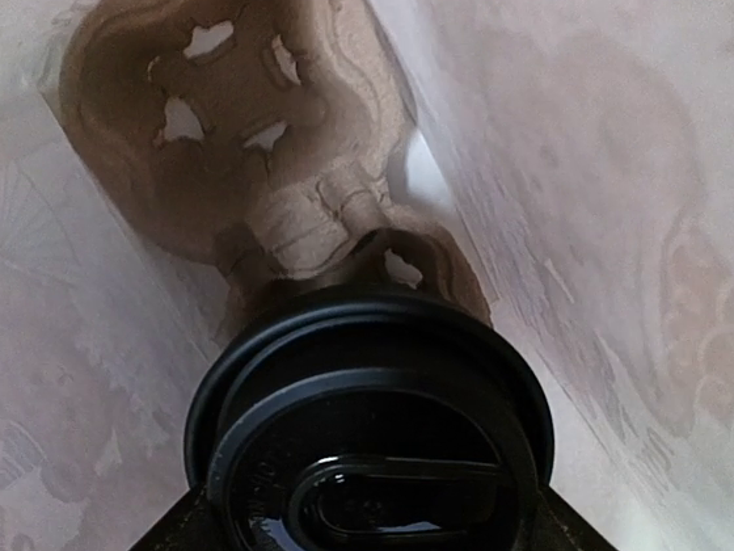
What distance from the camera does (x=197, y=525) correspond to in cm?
7.1

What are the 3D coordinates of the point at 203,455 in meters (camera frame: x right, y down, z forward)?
(-0.035, 0.039, 0.087)

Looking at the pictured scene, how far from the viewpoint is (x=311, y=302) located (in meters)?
0.087

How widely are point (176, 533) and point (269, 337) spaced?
0.042 metres

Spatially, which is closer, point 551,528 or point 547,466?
point 551,528

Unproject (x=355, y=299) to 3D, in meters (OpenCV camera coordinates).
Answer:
(-0.002, 0.005, 0.087)

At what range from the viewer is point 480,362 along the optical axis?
0.089 meters

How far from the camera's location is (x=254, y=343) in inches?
3.37

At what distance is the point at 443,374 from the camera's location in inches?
2.97

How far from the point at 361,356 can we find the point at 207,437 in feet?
0.131

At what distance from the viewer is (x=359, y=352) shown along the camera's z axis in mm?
78

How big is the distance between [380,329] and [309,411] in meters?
0.021

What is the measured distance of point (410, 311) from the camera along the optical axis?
86mm

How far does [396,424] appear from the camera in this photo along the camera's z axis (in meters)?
0.077

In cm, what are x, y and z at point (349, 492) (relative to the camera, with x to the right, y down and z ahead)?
(-0.3, 4.2, 7.9)

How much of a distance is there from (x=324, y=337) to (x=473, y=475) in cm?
3.9

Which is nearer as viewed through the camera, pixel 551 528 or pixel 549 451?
pixel 551 528

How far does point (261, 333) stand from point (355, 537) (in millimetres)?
46

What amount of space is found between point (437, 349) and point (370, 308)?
0.049 ft

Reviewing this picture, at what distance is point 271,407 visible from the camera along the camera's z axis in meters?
0.074
